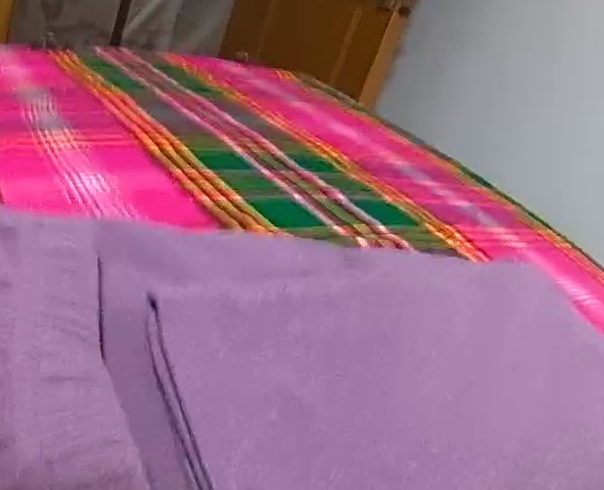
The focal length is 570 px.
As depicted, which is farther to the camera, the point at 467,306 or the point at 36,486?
the point at 467,306

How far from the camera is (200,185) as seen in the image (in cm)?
32.2

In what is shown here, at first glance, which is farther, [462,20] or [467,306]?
[462,20]

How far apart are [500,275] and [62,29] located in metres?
1.834

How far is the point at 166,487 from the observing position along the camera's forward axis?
0.383 feet

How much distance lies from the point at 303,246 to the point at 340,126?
1.130 feet

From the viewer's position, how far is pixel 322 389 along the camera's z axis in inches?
6.38

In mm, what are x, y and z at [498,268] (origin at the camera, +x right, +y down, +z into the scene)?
(104, 10, 292)

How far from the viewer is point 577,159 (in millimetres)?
1008

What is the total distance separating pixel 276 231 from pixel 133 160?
106mm

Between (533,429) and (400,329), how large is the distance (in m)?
0.062

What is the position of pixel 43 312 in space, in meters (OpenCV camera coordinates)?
(-0.068, 0.014, 0.138)

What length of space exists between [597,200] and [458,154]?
36.7 centimetres

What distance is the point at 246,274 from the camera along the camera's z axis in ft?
0.667

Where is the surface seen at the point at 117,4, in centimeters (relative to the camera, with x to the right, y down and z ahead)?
(-62.6, -84.8, 174.9)

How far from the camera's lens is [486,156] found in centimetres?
119.7

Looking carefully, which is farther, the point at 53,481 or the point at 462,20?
the point at 462,20

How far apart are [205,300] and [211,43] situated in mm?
1992

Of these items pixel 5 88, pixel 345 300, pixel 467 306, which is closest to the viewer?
pixel 345 300

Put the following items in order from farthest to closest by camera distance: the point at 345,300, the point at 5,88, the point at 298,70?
1. the point at 298,70
2. the point at 5,88
3. the point at 345,300

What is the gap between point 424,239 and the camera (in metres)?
0.348

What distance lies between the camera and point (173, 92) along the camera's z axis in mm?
507

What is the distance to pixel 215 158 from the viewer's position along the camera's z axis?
1.211 ft
